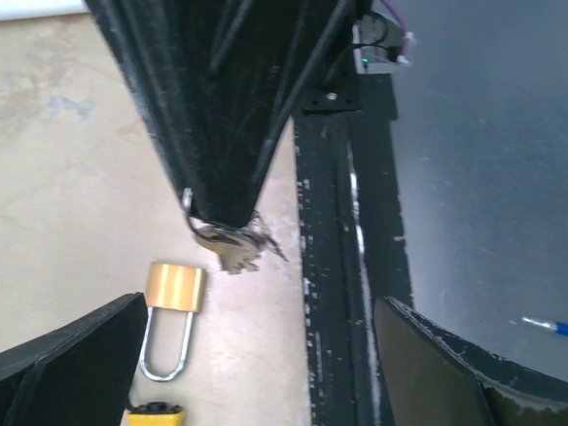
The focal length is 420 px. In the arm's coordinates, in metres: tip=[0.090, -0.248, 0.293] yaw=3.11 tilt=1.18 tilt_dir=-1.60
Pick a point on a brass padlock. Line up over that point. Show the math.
Brass padlock: pixel (176, 282)
Spot straight below the gripper: (275, 355)
Offset right in the image ≈ -0.098 m
Offset up in the image ≈ 0.069 m
Image right, in the arm's axes = (cos(yaw), sin(yaw)) = (cos(3.11), sin(3.11)) = (-1.000, 0.032)
Image up, in the arm's axes = (-sin(yaw), cos(yaw)) = (-0.032, -1.000)
Move = offset right × image right + offset up × image up = -0.098 × (-1.000, 0.032) + 0.069 × (-0.032, -1.000) = (0.096, -0.072) m
New position = tip + move = (0.090, -0.248) + (0.096, -0.072) = (0.186, -0.320) m
Length of the move = √(0.096² + (-0.072)²) = 0.120 m
Lined up before the move (within 0.02 m)? 0.120 ≥ 0.02, so no
